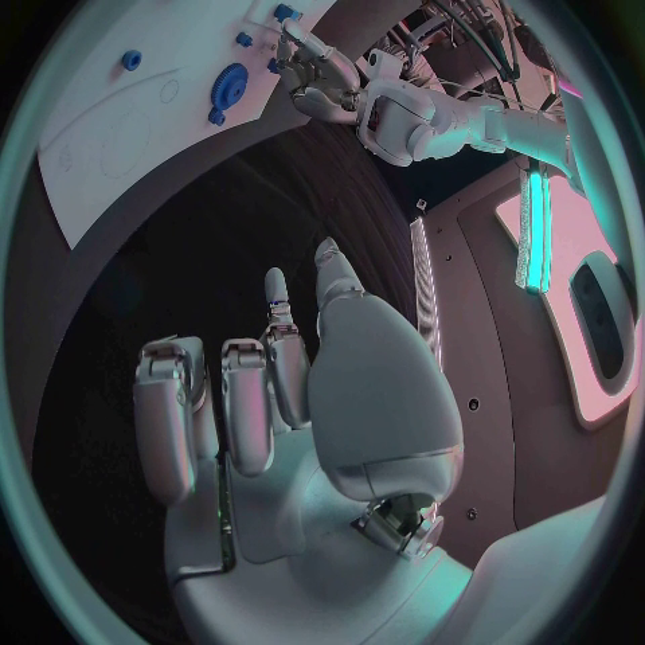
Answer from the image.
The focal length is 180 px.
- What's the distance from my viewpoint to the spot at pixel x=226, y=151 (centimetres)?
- 29.6cm
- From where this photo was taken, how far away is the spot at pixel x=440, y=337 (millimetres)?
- 1420mm
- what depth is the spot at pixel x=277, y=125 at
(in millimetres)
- 405mm
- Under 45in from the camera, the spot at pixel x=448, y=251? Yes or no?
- No
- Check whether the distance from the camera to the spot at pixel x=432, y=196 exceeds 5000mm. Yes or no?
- No
